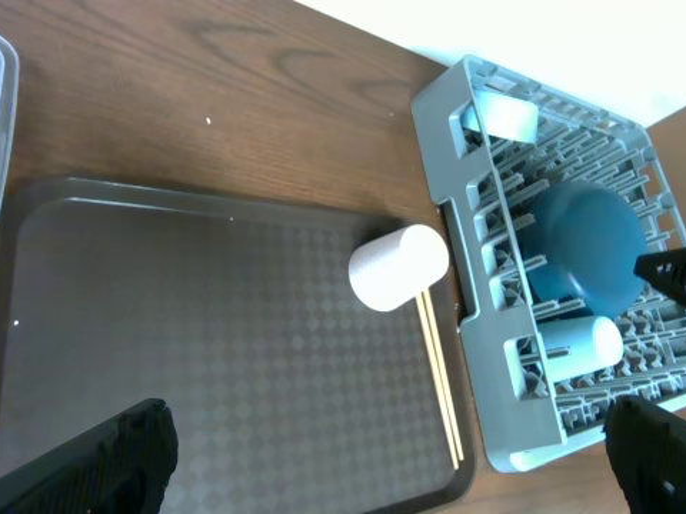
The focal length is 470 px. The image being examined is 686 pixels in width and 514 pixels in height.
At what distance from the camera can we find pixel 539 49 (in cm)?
68.8

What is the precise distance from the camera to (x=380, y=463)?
42.9 centimetres

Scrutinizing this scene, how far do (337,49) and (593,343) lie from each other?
1.541 ft

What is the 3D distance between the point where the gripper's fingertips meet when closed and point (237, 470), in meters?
0.317

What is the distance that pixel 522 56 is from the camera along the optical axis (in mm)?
699

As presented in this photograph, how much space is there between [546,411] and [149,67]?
1.647ft

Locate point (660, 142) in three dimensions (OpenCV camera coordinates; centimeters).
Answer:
(63.7, -23.1, 86.8)

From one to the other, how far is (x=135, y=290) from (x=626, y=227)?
1.853 feet

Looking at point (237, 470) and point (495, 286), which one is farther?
point (495, 286)

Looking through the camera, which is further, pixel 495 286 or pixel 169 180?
pixel 495 286

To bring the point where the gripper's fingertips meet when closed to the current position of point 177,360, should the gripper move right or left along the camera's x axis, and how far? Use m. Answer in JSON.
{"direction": "left", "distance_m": 0.136}

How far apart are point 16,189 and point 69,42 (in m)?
0.149

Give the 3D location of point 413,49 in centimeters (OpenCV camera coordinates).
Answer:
(10.5, -30.5, 67.4)

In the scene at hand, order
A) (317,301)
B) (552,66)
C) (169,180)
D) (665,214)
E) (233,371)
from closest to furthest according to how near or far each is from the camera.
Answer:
1. (233,371)
2. (169,180)
3. (317,301)
4. (552,66)
5. (665,214)

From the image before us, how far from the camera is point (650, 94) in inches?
31.57

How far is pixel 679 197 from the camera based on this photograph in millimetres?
831

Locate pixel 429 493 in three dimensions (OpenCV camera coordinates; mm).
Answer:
(84, 230, 444)

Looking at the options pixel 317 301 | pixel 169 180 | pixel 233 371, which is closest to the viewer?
pixel 233 371

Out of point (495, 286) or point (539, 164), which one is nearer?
point (495, 286)

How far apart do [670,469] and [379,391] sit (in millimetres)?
396

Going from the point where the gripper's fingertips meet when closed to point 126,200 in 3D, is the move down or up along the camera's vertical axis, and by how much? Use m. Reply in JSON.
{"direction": "up", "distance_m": 0.080}

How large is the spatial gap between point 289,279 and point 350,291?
0.220ft

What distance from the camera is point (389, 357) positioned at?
1.551 feet

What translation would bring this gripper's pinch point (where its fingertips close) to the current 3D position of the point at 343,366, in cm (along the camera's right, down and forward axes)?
(-0.7, 7.0, 35.0)

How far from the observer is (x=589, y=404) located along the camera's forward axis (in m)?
0.566

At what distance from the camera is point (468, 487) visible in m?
0.458

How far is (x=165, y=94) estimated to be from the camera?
0.449m
